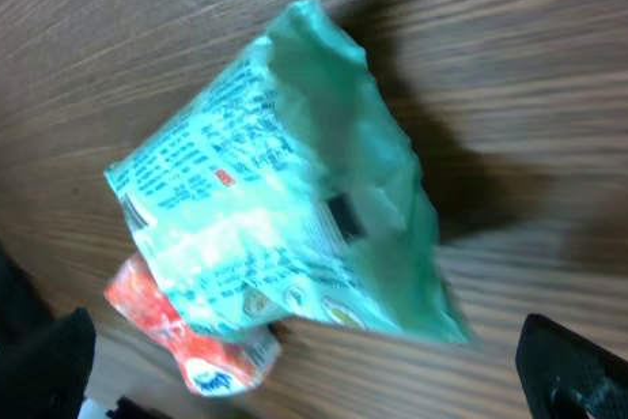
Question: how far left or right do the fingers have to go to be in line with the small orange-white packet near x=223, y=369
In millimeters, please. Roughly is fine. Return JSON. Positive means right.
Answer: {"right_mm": -34}

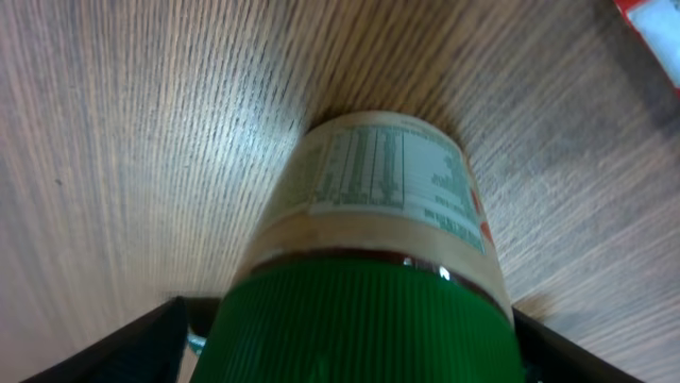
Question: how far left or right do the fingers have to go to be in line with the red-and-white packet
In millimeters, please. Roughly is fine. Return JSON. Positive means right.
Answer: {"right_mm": 77}

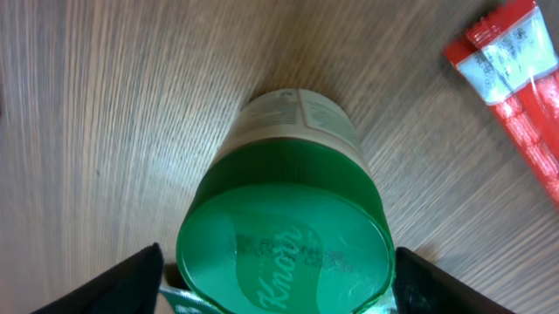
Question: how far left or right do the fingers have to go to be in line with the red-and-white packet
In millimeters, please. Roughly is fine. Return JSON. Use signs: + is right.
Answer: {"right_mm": 96}

